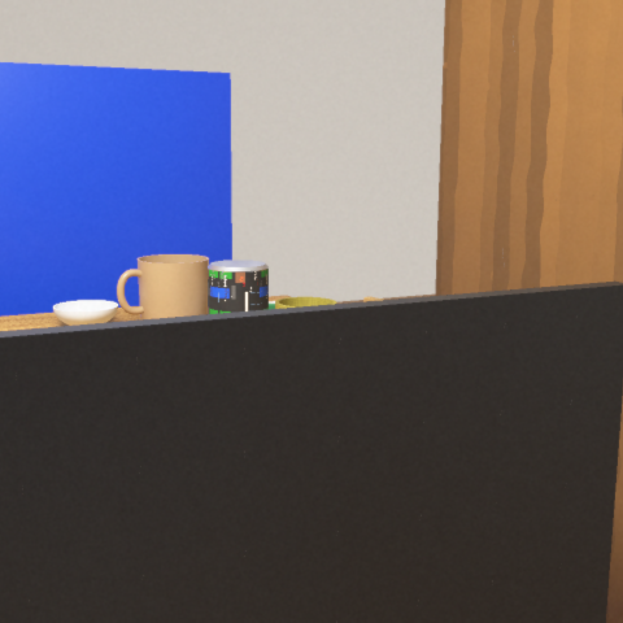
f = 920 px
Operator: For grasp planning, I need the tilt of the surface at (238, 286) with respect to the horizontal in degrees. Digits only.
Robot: 90
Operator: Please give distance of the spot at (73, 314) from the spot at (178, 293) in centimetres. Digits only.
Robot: 14.1
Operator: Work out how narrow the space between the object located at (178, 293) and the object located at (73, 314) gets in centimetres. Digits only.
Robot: 0.8
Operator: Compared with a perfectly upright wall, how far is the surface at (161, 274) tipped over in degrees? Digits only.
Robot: 1
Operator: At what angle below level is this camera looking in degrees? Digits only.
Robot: 11
